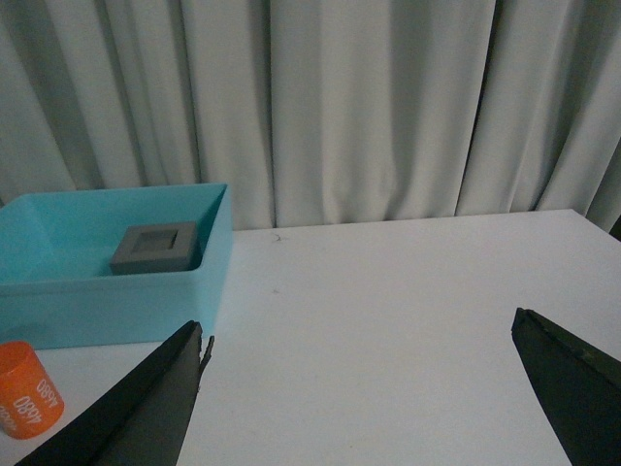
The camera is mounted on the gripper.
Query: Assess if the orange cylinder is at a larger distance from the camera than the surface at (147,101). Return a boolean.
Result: false
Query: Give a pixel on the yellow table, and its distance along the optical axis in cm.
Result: not in this picture
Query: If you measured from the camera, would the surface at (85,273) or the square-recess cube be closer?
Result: square-recess cube
